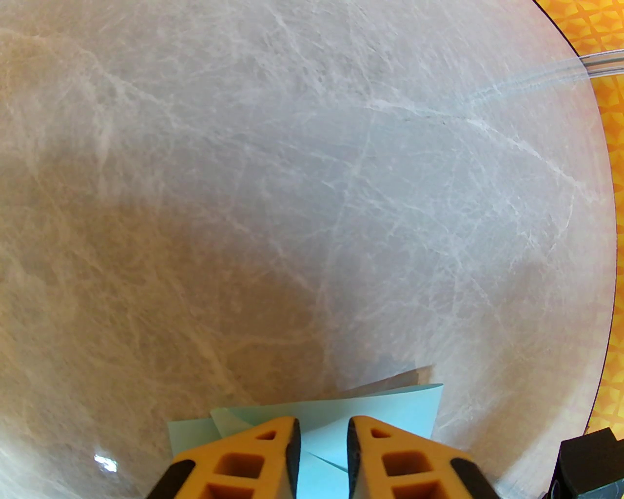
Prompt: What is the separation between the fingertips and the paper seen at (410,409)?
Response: About 50 mm.

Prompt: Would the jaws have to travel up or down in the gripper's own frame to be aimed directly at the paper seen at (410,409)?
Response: Down.

